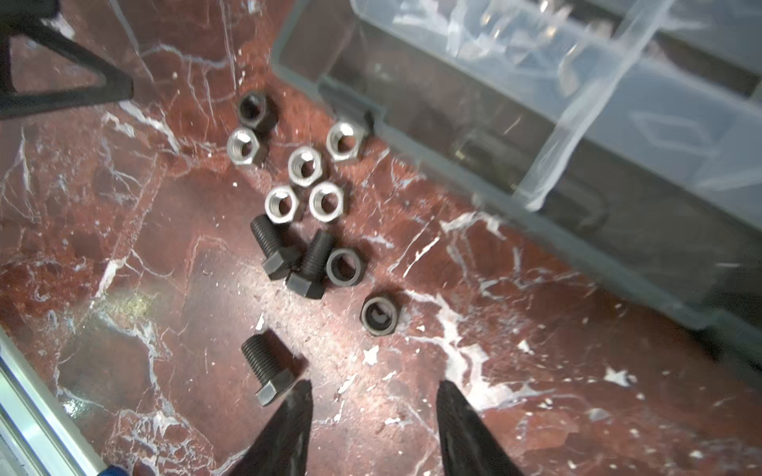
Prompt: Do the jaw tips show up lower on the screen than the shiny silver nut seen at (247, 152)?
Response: Yes.

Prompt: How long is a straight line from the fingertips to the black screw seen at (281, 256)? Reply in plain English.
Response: From the end effector fingertips to the black screw seen at (281, 256) it is 9.9 cm.

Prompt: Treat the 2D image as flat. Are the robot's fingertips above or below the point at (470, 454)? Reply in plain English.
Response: The robot's fingertips appear above the point at (470, 454) in the 2D image.

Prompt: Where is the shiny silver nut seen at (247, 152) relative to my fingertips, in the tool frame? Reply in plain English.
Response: The hand-frame displacement from the fingertips to the shiny silver nut seen at (247, 152) is 8.8 cm to the left, 5.2 cm up and 14.3 cm forward.

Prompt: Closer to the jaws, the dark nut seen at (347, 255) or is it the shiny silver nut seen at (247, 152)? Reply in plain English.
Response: The hand is nearer to either the dark nut seen at (347, 255) or the shiny silver nut seen at (247, 152), and that one is the dark nut.

